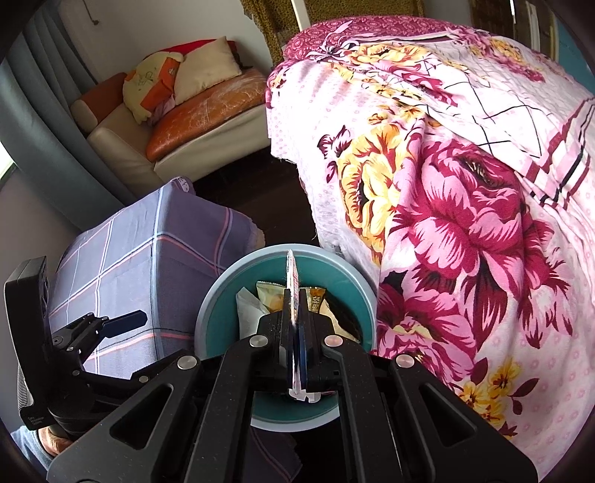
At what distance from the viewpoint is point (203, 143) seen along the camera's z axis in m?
0.867

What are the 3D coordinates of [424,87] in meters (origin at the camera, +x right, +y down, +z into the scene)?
(0.161, -0.187, 0.200)

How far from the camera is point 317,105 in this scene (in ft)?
0.875

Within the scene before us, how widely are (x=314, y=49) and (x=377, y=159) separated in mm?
374

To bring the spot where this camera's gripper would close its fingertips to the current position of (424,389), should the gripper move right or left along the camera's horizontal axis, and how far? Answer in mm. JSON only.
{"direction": "right", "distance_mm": 41}

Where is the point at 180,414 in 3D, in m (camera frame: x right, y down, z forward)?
(-0.031, 0.049, 0.044)

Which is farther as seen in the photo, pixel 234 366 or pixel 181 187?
pixel 181 187

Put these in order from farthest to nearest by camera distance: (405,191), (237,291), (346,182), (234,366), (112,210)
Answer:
1. (112,210)
2. (237,291)
3. (346,182)
4. (405,191)
5. (234,366)

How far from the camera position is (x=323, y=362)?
74 mm

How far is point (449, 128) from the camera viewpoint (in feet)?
0.526

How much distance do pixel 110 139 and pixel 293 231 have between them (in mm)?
918

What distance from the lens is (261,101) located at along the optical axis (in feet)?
2.682

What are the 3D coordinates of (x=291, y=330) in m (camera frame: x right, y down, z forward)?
(-0.001, 0.038, 0.091)

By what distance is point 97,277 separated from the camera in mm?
316

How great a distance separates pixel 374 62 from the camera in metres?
0.258

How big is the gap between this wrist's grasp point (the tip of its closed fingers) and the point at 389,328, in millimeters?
90

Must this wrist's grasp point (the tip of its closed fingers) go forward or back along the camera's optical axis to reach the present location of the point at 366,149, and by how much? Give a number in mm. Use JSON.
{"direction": "forward", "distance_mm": 63}

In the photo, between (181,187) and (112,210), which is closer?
(181,187)

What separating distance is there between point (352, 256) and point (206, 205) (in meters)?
0.311

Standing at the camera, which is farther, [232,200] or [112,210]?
[232,200]

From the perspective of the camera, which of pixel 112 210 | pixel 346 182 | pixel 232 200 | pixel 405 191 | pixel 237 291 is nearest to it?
pixel 405 191

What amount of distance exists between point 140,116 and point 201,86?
0.375m

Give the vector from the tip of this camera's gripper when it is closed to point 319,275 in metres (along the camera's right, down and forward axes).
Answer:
(0.037, 0.015, 0.198)

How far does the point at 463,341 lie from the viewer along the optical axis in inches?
4.03

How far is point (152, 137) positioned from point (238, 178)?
1.712 feet

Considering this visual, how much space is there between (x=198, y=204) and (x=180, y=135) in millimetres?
618

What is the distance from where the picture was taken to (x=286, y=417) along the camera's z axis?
198mm
